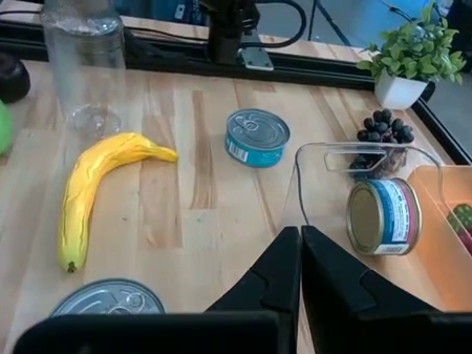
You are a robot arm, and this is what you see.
Operator: In relation to the tin at (258, 131), is the bottle right or left in the image?
Robot: left
Operator: To put the banana where the tin at (258, 131) is, should it go right or left in the photo?
Robot: right
Operator: Is the tin at (258, 131) narrow enough to go between the gripper's fingers at their full opening of 0.04 meters?
Robot: no
Operator: Looking at the frame, which way is the banana from the bottle, up or down?
Robot: down
Operator: To land on the tin at (258, 131), should the bottle move up or down on screen?
Robot: down
